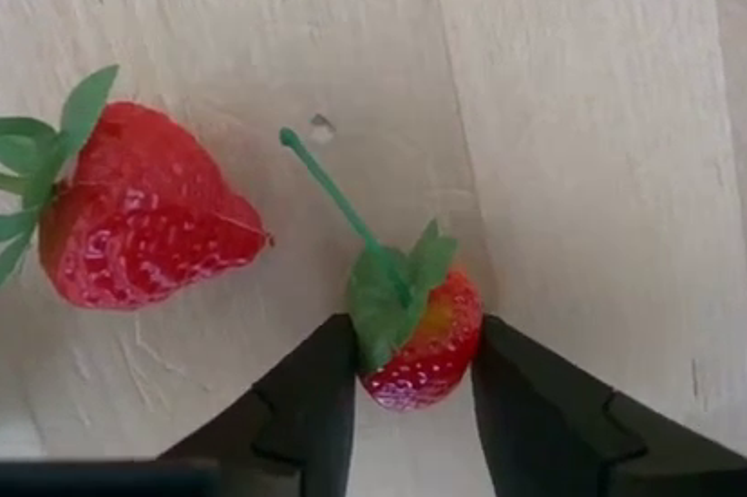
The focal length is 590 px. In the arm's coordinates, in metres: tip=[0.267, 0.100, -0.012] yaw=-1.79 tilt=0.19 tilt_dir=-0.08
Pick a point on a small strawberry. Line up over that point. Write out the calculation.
Small strawberry: pixel (416, 340)
Where the gripper would land: (418, 343)
Error right in the image ≈ -0.001 m
Error up in the image ≈ 0.006 m
Image right, in the arm's axes = (cos(yaw), sin(yaw)) = (cos(-1.79), sin(-1.79)) = (-0.217, -0.976)
Image up, in the arm's axes = (-sin(yaw), cos(yaw)) = (0.976, -0.217)
Move = error right × image right + error up × image up = -0.001 × (-0.217, -0.976) + 0.006 × (0.976, -0.217) = (0.006, 0.000) m
New position = tip + move = (0.267, 0.100) + (0.006, 0.000) = (0.273, 0.100) m
Length of the move = √(0.006² + 0.000²) = 0.006 m
Already lined up (within 0.02 m)? 0.006 < 0.02, so yes
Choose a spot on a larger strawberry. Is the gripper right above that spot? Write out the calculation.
Larger strawberry: pixel (140, 206)
Where the gripper would land: (418, 343)
Error right in the image ≈ -0.040 m
Error up in the image ≈ 0.028 m
Image right, in the arm's axes = (cos(yaw), sin(yaw)) = (cos(-1.79), sin(-1.79)) = (-0.217, -0.976)
Image up, in the arm's axes = (-sin(yaw), cos(yaw)) = (0.976, -0.217)
Move = error right × image right + error up × image up = -0.040 × (-0.217, -0.976) + 0.028 × (0.976, -0.217) = (0.036, 0.033) m
New position = tip + move = (0.267, 0.100) + (0.036, 0.033) = (0.303, 0.133) m
Length of the move = √(0.036² + 0.033²) = 0.049 m
Lined up (within 0.02 m)? 0.049 ≥ 0.02, so no
